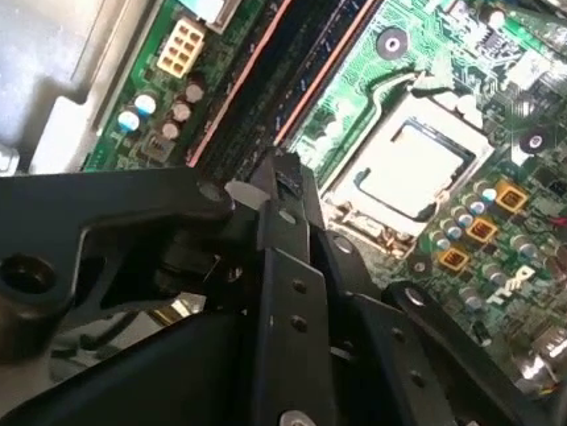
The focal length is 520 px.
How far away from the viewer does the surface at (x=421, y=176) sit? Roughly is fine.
Approx. 22 cm.
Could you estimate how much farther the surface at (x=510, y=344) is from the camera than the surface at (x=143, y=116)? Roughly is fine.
Approx. 7 cm.
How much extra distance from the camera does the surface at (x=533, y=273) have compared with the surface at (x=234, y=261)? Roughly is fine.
Approx. 14 cm.
